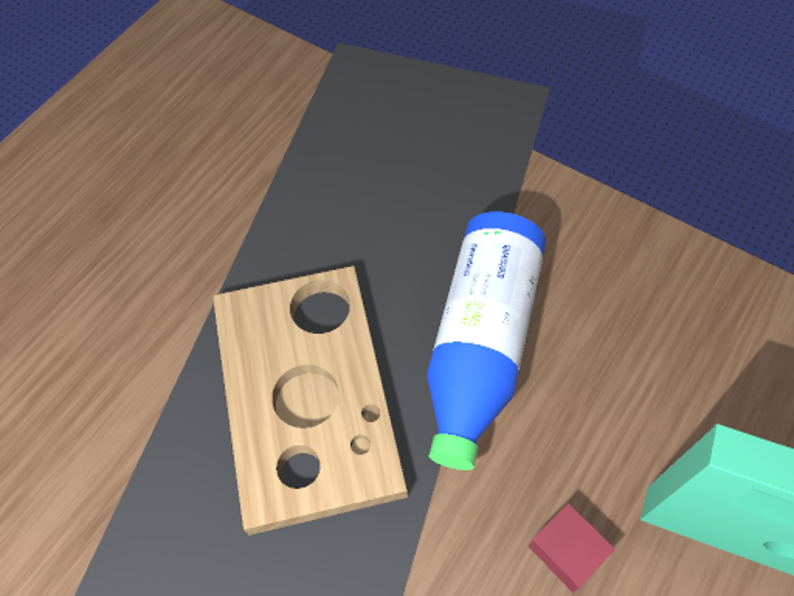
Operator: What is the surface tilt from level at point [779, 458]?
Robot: 0 degrees
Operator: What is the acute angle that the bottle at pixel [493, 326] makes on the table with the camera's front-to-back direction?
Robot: 18 degrees
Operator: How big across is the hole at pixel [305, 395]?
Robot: 5 cm
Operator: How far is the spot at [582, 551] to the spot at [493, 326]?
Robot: 15 cm
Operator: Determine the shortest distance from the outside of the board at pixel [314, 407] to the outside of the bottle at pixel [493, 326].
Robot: 2 cm
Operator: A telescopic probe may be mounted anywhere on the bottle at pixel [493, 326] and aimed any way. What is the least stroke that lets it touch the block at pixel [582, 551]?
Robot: 6 cm
